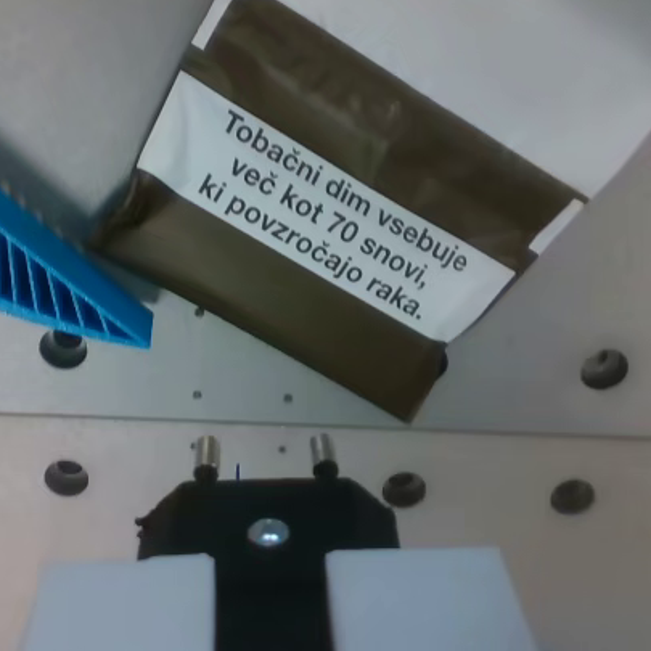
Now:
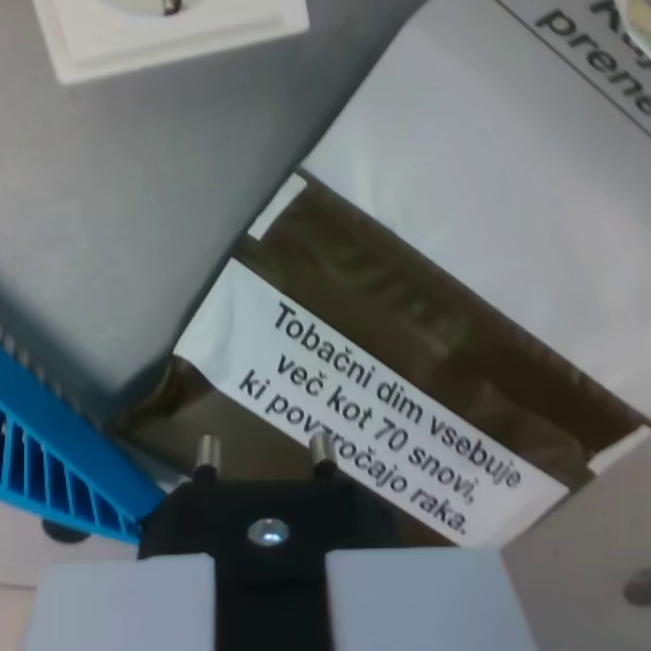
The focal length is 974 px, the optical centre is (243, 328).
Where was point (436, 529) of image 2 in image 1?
[393, 316]
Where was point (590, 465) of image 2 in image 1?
[531, 246]
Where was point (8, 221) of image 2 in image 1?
out of view
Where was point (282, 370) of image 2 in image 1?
[236, 173]
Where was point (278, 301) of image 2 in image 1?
[227, 109]
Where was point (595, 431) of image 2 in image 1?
[531, 213]
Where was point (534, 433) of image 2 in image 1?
[474, 217]
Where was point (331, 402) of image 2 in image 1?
[284, 200]
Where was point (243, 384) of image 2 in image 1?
[202, 189]
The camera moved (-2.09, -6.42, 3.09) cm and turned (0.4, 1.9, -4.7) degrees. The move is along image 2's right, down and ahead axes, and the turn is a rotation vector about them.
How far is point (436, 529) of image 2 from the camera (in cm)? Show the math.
Same point in image 1: (393, 316)
Lens distortion: small
Without the rotation = (393, 316) rotated by (-0.4, -1.9, 4.7) degrees = (360, 334)
Shift in y = 334 - 529 = -195 px
Pixels from centre = 334 - 328 = 6 px
Depth = (focal length * move down - pixels from centre * move ahead) / shift = (974 * (-6.42) - 6 * 3.09) / (-195) = (-6253.08 - 18.54) / (-195) = -6271.62 / (-195) = 32.2 cm
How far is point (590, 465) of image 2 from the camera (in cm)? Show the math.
Same point in image 1: (531, 246)
Lens distortion: small
Without the rotation = (531, 246) rotated by (-0.4, -1.9, 4.7) degrees = (502, 276)
Shift in y = 276 - 465 = -189 px
Pixels from centre = 276 - 328 = -52 px
Depth = (focal length * move down - pixels from centre * move ahead) / shift = (974 * (-6.42) - (-52) * 3.09) / (-189) = (-6253.08 - (-160.68)) / (-189) = -6092.4 / (-189) = 32.2 cm
